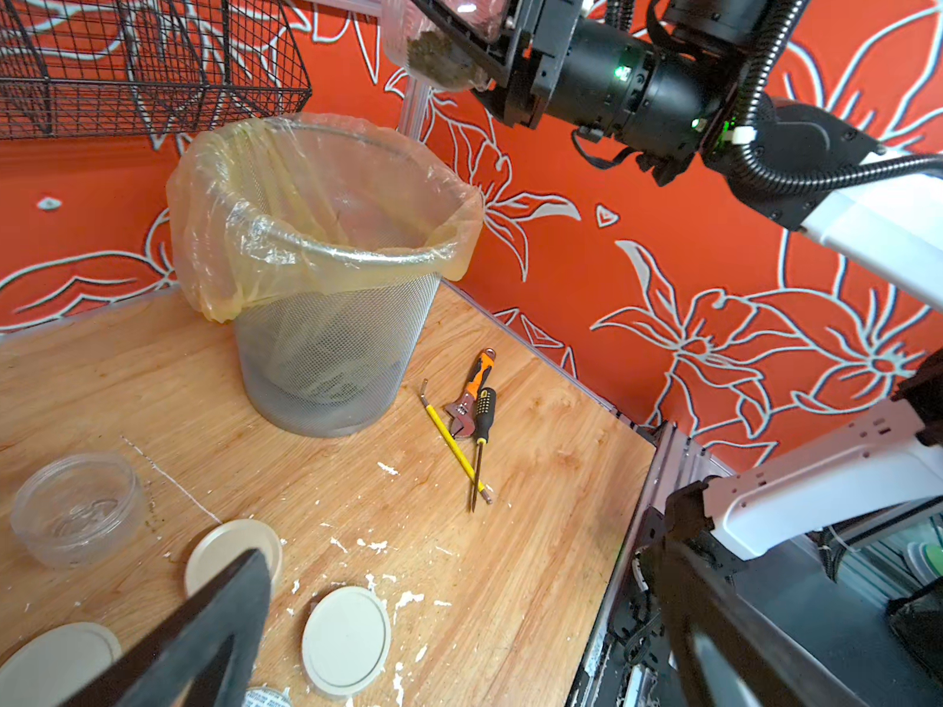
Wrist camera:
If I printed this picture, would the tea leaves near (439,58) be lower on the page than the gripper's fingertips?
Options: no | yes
no

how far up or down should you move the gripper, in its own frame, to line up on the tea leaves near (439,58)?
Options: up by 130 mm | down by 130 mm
up by 130 mm

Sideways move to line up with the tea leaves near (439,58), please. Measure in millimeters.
left by 15 mm

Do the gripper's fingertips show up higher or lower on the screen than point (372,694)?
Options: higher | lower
higher

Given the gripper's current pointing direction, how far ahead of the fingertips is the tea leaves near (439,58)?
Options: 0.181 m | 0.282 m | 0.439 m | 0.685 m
0.282 m

